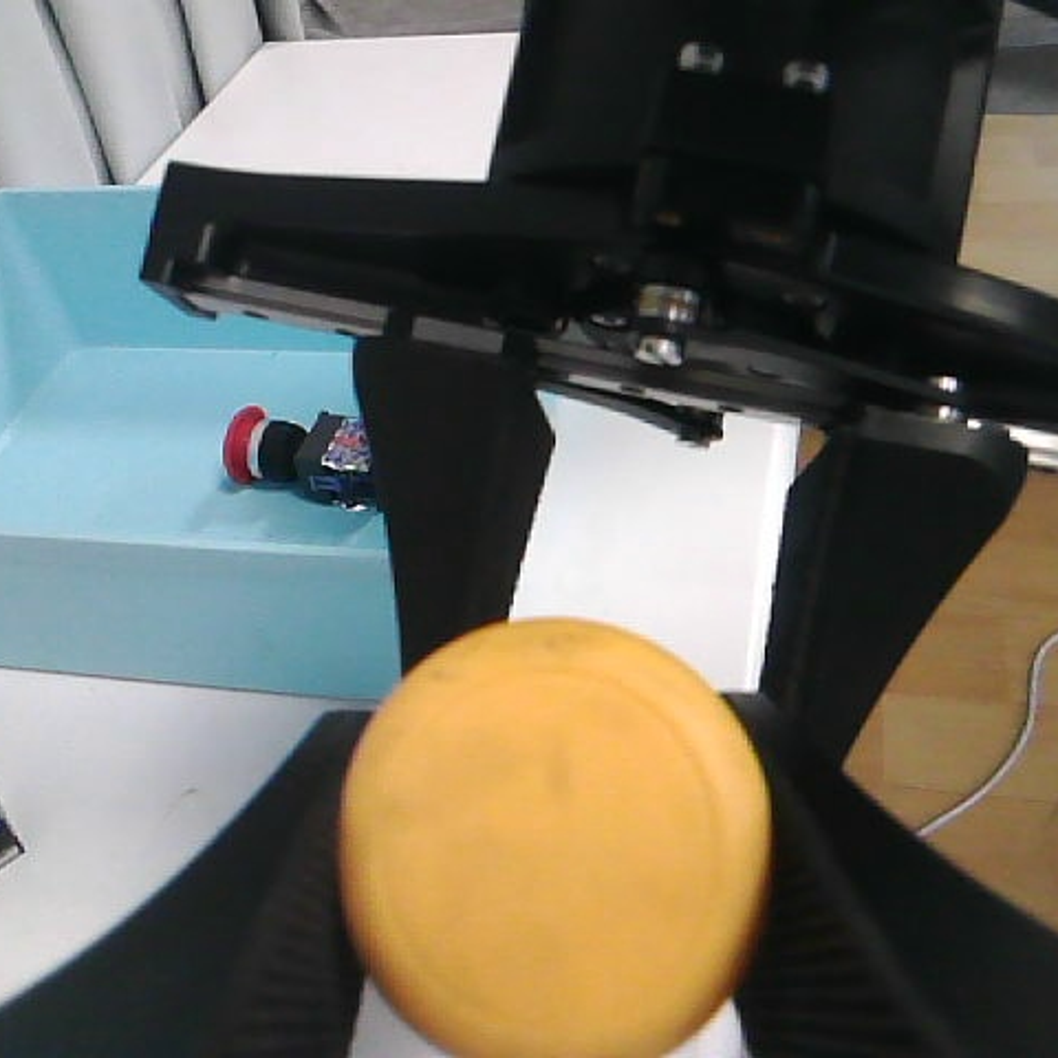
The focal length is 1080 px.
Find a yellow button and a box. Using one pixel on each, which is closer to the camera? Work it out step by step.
Yellow button: at (556, 825), depth ≈ 9.0 cm
Box: at (31, 439), depth ≈ 57.1 cm
Depths: 9.0 < 57.1
Closer to the camera: yellow button
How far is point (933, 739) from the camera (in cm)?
113.4
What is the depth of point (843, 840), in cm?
8.6
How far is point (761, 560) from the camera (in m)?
0.46
